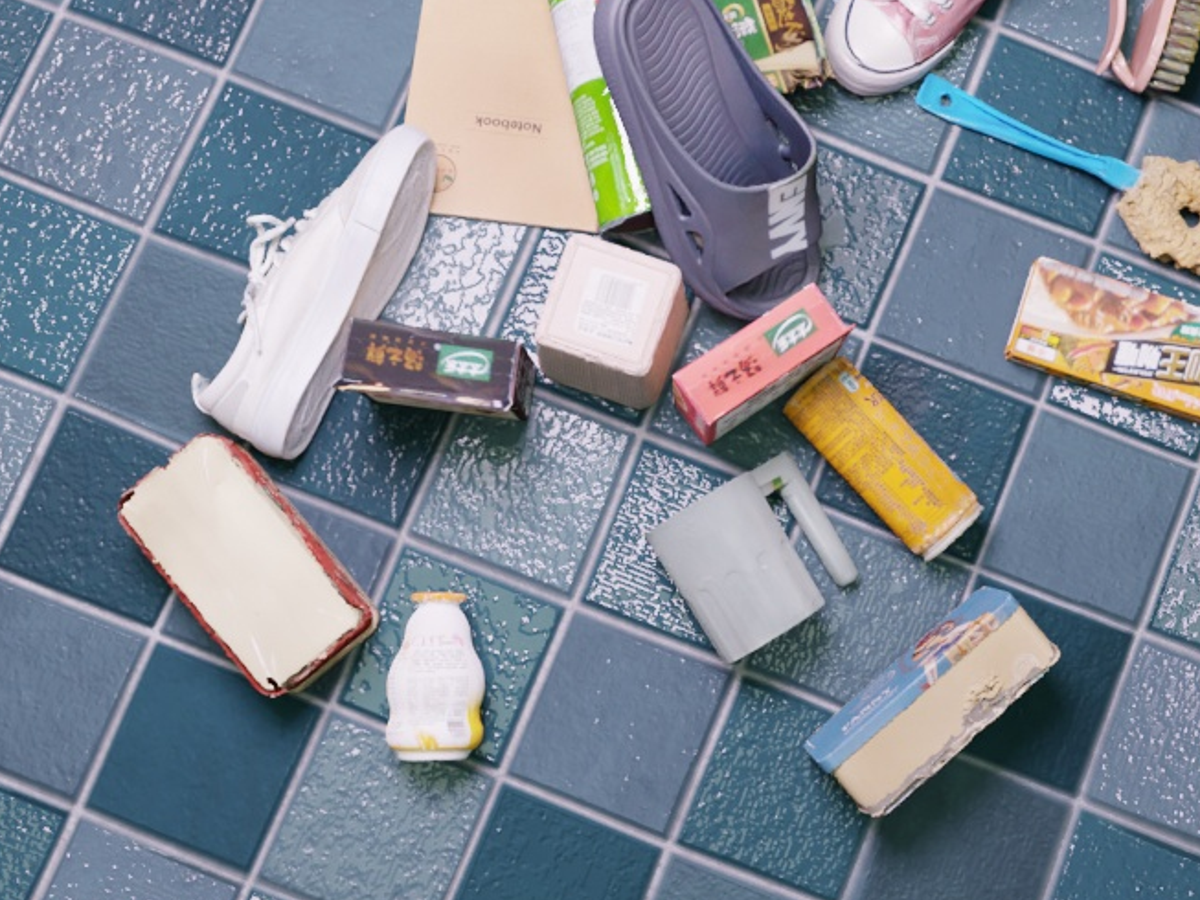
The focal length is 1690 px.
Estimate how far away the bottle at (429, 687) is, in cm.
111.1
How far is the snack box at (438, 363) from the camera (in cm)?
111.3
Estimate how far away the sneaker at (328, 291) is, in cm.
114.5
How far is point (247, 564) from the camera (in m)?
1.069
